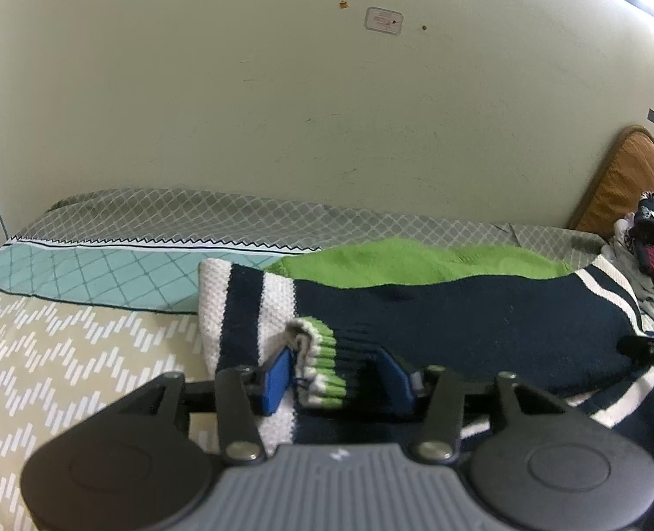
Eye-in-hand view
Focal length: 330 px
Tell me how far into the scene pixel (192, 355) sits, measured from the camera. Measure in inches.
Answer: About 6.2 inches.
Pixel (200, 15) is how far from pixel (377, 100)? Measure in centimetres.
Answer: Roughly 20.5 centimetres in a straight line.
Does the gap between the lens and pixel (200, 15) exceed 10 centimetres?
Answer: yes
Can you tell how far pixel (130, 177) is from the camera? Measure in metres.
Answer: That's 0.313 metres.
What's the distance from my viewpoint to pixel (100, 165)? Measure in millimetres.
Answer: Maybe 299 millimetres.
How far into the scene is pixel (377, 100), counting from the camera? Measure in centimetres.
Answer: It's 29.8 centimetres away.
